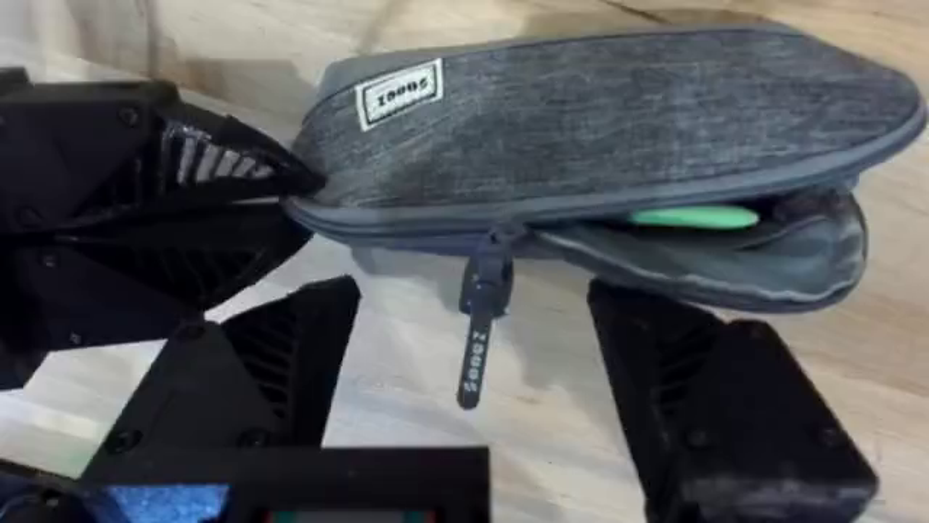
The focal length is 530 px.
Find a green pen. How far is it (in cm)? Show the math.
Position in the image: (696, 218)
Endpoints: (627, 217), (758, 217)
Size in the image = 758 - 627 = 131 px
True size: about 5.4 cm
Depth = focal length * true size / size in the image = 530 * 5.4 / 131 = 21.8 cm
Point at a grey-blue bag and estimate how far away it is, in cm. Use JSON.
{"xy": [624, 116], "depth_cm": 17.7}
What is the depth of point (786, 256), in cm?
20.2
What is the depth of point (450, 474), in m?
0.10
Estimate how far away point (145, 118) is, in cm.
16.0
